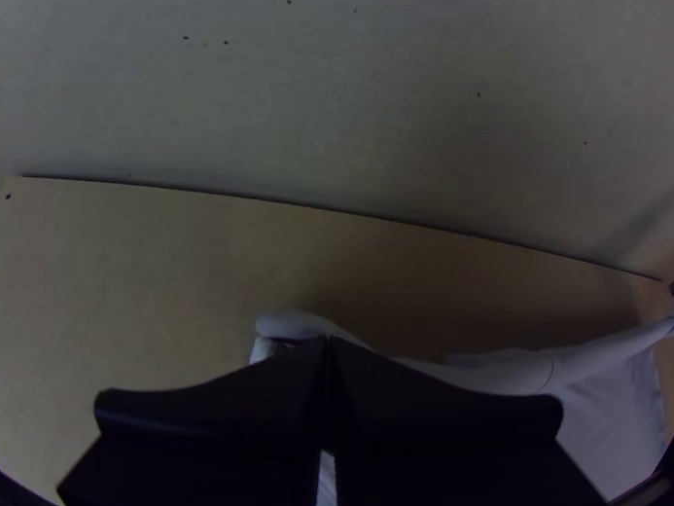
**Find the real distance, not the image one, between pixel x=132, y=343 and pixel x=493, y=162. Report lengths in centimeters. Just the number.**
34.0

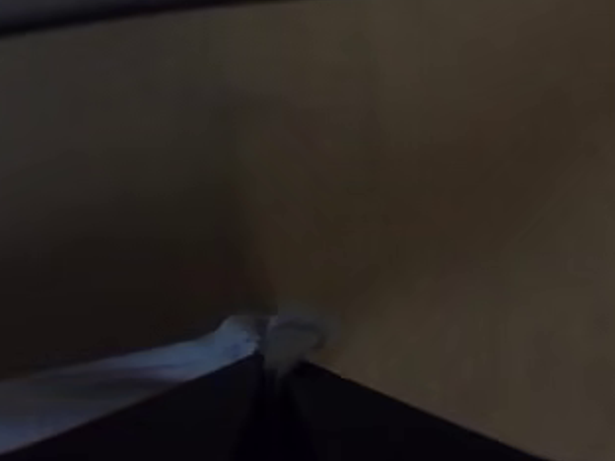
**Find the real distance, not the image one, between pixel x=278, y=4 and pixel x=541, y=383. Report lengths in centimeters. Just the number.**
14.7

